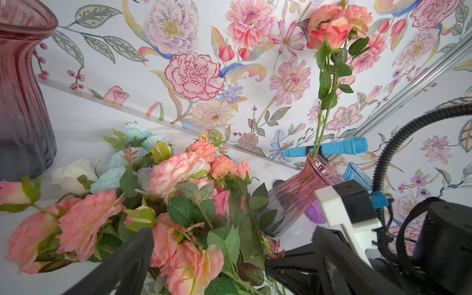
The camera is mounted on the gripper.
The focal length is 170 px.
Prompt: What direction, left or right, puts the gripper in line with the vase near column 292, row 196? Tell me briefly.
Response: Pretty sure it's right.

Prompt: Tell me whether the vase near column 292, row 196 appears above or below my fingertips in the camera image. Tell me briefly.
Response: In the camera image, the vase near column 292, row 196 is above the fingertips.

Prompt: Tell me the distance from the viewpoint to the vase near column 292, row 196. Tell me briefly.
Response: 381 millimeters from the camera.

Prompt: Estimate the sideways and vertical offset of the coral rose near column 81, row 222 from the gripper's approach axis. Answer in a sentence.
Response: The gripper should go 168 millimeters to the left and 67 millimeters down.

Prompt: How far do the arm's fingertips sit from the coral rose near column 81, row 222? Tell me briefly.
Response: Looks like 192 millimeters.

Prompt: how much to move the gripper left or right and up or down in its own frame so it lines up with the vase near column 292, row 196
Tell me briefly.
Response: You'd move 135 millimeters to the right and 184 millimeters down.

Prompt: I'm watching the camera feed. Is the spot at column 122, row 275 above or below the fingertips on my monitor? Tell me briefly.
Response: In the picture, the spot at column 122, row 275 is below the fingertips.

